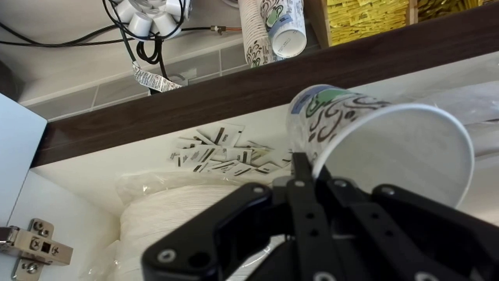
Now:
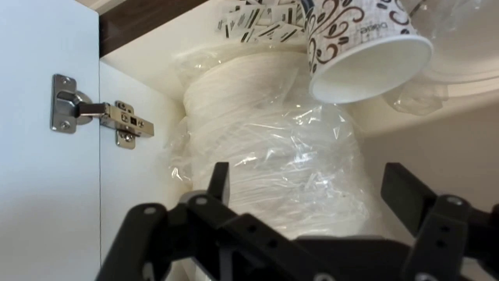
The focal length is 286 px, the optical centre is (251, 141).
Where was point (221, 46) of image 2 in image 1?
[172, 172]
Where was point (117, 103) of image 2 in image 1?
[33, 222]
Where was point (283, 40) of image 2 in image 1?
[237, 174]
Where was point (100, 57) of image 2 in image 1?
[31, 167]
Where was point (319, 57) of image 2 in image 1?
hidden
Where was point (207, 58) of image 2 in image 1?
[154, 182]
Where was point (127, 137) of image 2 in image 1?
[31, 267]
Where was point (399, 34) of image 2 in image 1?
hidden
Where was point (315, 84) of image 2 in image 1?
hidden
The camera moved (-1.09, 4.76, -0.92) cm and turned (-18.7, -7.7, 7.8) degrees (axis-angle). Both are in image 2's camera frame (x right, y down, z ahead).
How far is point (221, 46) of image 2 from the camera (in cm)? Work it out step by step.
Same point in image 1: (172, 172)
Lens distortion: small
Corrected for the turn = (172, 172) rotated by (18.7, 7.7, -7.8) degrees = (210, 86)
Parallax in y = 86 - 46 = 40 px
Pixels from centre = 86 - 141 = -55 px
Depth = (focal length * move down - pixels from centre * move ahead) / parallax = (286 * 4.76 - (-55) * (-0.92)) / 40 = (1361.36 - 50.6) / 40 = 1310.76 / 40 = 32.8 cm
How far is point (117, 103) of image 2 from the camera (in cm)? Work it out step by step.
Same point in image 1: (33, 222)
Lens distortion: small
Corrected for the turn = (33, 222) rotated by (18.7, 7.7, -7.8) degrees = (102, 147)
Parallax in y = 147 - 103 = 44 px
Pixels from centre = 147 - 141 = 6 px
Depth = (focal length * move down - pixels from centre * move ahead) / parallax = (286 * 4.76 - 6 * (-0.92)) / 44 = (1361.36 - (-5.52)) / 44 = 1366.88 / 44 = 31.1 cm
